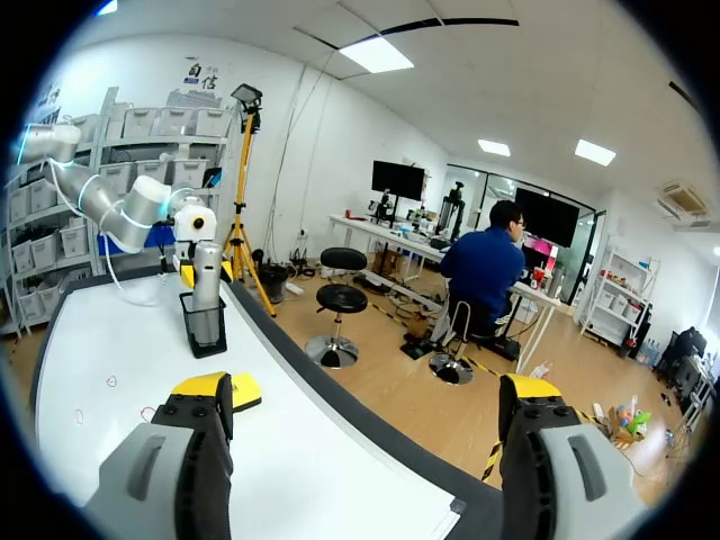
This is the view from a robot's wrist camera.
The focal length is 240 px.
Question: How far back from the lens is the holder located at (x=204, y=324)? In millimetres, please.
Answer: 324 mm.

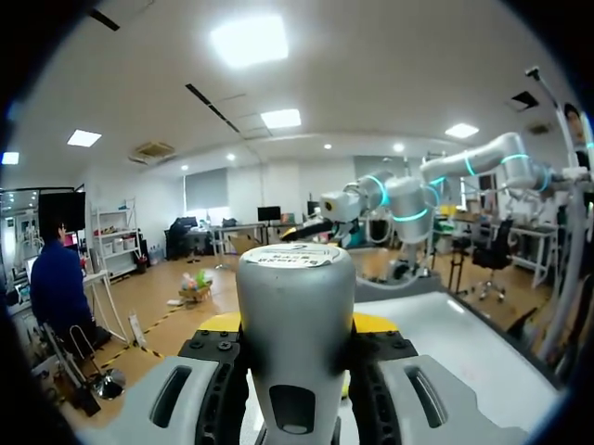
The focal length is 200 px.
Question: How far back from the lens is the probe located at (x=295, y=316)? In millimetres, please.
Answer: 69 mm.

